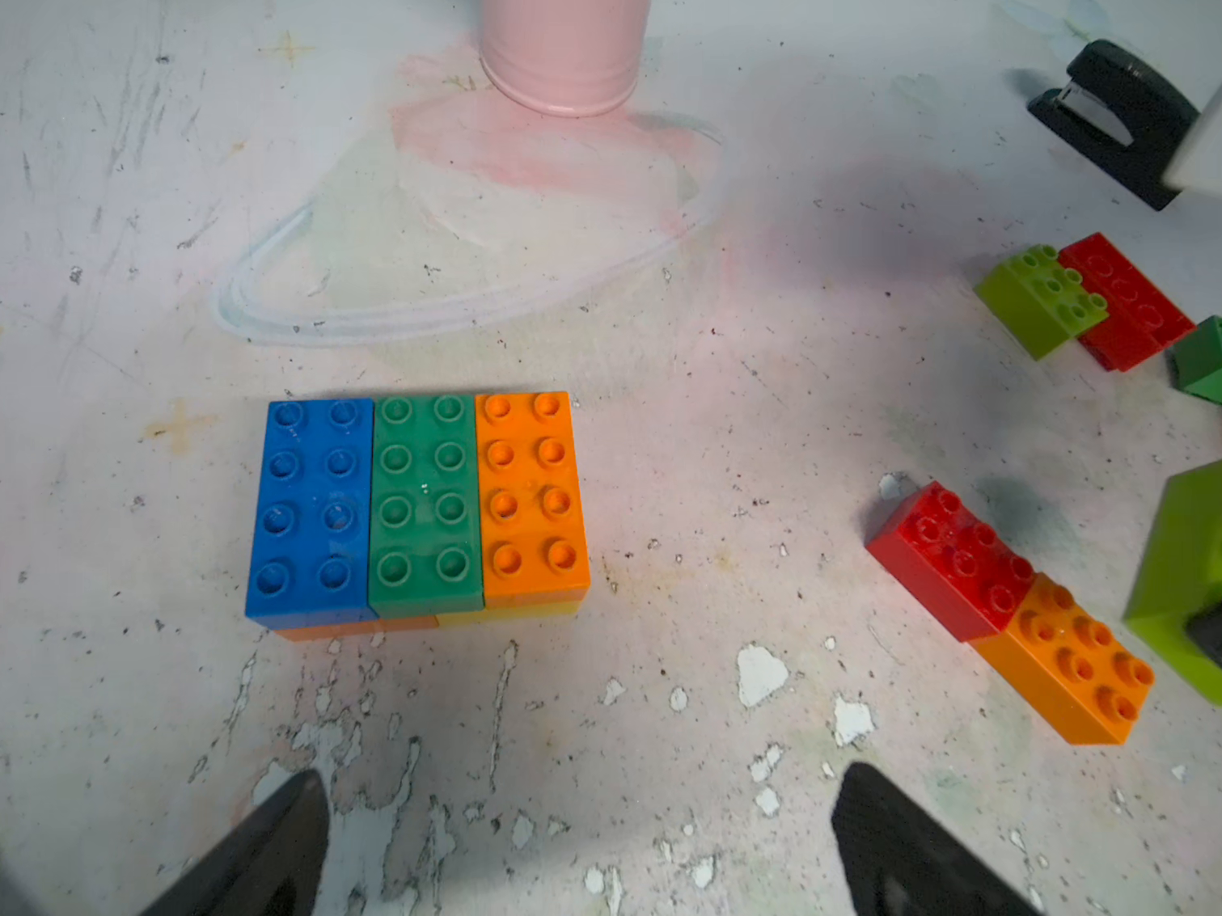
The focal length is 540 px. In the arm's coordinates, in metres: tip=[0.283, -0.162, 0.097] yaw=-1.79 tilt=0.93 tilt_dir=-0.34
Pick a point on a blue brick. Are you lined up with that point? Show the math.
Blue brick: at (311, 517)
Where the gripper would land if lowered straight down: (538, 761)
Error right in the image: about -0.072 m
Error up in the image: about 0.061 m
Image right, in the arm's axes = (cos(yaw), sin(yaw)) = (cos(-1.79), sin(-1.79)) = (-0.217, -0.976)
Image up, in the arm's axes = (-sin(yaw), cos(yaw)) = (0.976, -0.217)
Move = error right * image right + error up * image up = -0.072 * (-0.217, -0.976) + 0.061 * (0.976, -0.217) = (0.075, 0.057) m
New position = tip + move = (0.283, -0.162) + (0.075, 0.057) = (0.358, -0.105) m
Distance to move = sqrt(0.075^2 + 0.057^2) = 0.094 m
Lined up (within 0.02 m)? 0.094 >= 0.02, so no
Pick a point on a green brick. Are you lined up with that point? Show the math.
Green brick: at (424, 529)
Where the gripper would land if lowered straight down: (538, 761)
Error right in the image: about -0.039 m
Error up in the image: about 0.059 m
Image right, in the arm's axes = (cos(yaw), sin(yaw)) = (cos(-1.79), sin(-1.79)) = (-0.217, -0.976)
Image up, in the arm's axes = (-sin(yaw), cos(yaw)) = (0.976, -0.217)
Move = error right * image right + error up * image up = -0.039 * (-0.217, -0.976) + 0.059 * (0.976, -0.217) = (0.066, 0.025) m
New position = tip + move = (0.283, -0.162) + (0.066, 0.025) = (0.349, -0.137) m
Distance to move = sqrt(0.066^2 + 0.025^2) = 0.071 m
Lined up (within 0.02 m)? 0.071 >= 0.02, so no
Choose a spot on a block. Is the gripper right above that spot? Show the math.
Block: at (1061, 658)
Where the gripper would land if lowered straight down: (538, 761)
Error right in the image: about 0.180 m
Error up in the image: about 0.029 m
Image right, in the arm's axes = (cos(yaw), sin(yaw)) = (cos(-1.79), sin(-1.79)) = (-0.217, -0.976)
Image up, in the arm's axes = (-sin(yaw), cos(yaw)) = (0.976, -0.217)
Move = error right * image right + error up * image up = 0.180 * (-0.217, -0.976) + 0.029 * (0.976, -0.217) = (-0.011, -0.182) m
New position = tip + move = (0.283, -0.162) + (-0.011, -0.182) = (0.272, -0.344) m
Distance to move = sqrt((-0.011)^2 + (-0.182)^2) = 0.182 m
Lined up (within 0.02 m)? 0.182 >= 0.02, so no
